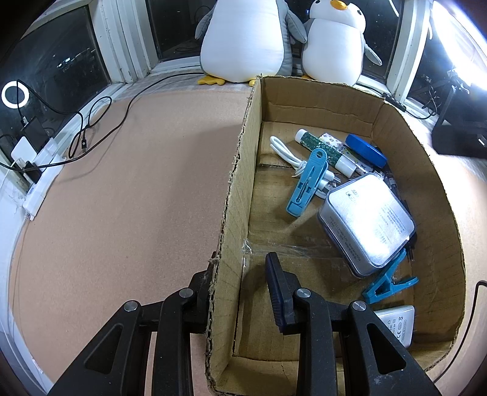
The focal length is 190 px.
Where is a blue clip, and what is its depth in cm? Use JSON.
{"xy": [317, 165], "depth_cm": 12.9}
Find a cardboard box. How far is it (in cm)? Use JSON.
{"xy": [249, 359], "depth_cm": 9.5}
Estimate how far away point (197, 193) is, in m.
0.170
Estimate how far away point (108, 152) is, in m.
0.215
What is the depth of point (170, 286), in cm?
12.8
